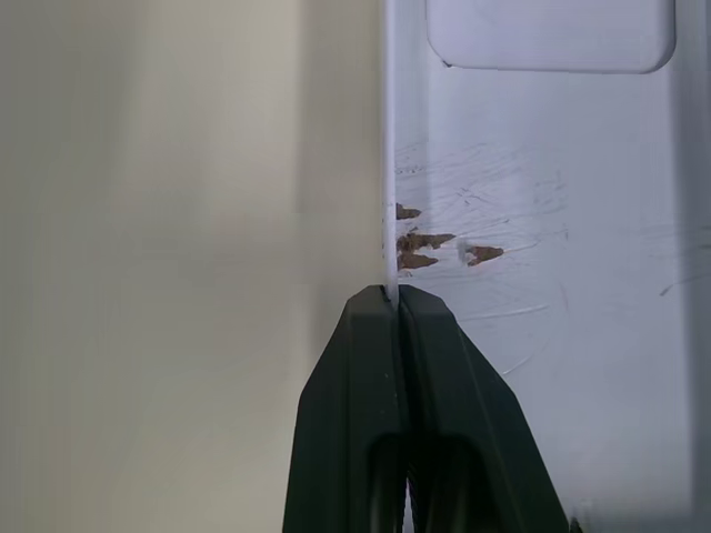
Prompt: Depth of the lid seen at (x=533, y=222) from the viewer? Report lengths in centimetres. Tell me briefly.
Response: Relative to the camera, the lid seen at (x=533, y=222) sits at a depth of 11.5 cm.

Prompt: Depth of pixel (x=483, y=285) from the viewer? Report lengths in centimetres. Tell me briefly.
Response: Relative to the camera, pixel (x=483, y=285) sits at a depth of 11.3 cm.

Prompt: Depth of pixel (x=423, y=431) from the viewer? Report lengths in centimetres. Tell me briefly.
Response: Relative to the camera, pixel (x=423, y=431) sits at a depth of 6.1 cm.

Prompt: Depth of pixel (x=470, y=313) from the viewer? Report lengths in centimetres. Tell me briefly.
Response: Relative to the camera, pixel (x=470, y=313) sits at a depth of 11.2 cm.

